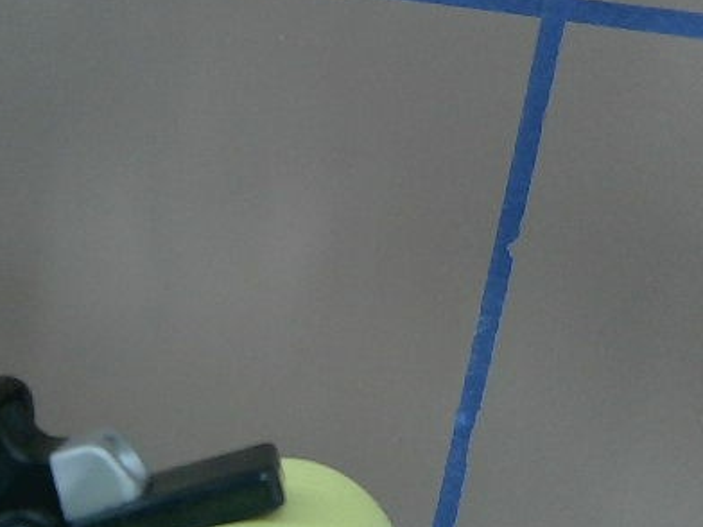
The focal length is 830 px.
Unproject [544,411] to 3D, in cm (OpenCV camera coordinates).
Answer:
(8.4, 6.4, 37.1)

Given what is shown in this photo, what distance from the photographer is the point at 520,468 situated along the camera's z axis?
37.9 cm

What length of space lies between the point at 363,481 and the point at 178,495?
0.257m

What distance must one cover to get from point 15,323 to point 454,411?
24.7 cm

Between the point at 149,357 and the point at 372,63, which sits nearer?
the point at 372,63

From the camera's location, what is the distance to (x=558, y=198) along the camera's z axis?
1.161 feet

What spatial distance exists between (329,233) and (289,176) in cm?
3.3

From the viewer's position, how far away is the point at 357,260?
1.270 feet

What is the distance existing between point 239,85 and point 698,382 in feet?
0.790

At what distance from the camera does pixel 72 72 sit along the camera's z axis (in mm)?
420

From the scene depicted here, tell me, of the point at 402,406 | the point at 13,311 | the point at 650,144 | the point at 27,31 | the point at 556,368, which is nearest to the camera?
the point at 650,144

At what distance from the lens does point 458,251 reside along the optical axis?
14.62 inches

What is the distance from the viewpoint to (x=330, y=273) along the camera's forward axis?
39.2 centimetres

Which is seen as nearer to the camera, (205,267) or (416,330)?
(416,330)

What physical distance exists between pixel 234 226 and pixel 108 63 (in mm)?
107

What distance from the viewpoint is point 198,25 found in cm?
39.3

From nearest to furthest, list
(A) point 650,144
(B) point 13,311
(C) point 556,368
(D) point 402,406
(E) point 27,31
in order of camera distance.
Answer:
(A) point 650,144 < (C) point 556,368 < (D) point 402,406 < (E) point 27,31 < (B) point 13,311

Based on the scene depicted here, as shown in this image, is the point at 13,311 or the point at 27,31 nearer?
the point at 27,31

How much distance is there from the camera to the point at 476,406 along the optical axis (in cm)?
38.1

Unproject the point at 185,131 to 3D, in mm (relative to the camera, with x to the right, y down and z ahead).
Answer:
(-82, -65, 405)

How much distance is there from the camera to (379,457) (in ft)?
1.311

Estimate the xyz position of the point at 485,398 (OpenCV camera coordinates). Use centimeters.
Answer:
(5.9, 6.0, 37.9)

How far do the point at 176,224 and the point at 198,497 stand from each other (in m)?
0.271
